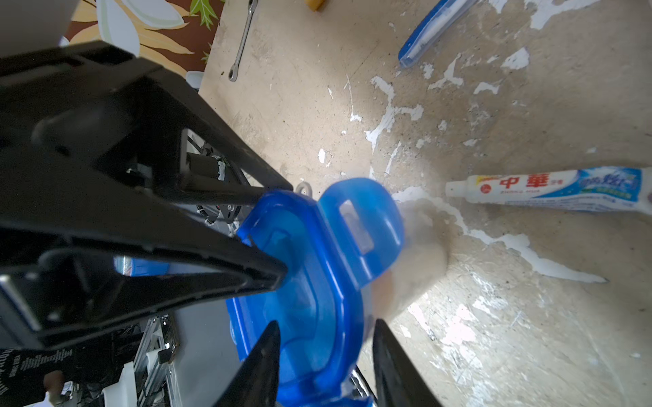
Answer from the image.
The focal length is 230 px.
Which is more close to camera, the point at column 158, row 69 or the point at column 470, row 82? It looks like the point at column 158, row 69 is nearer.
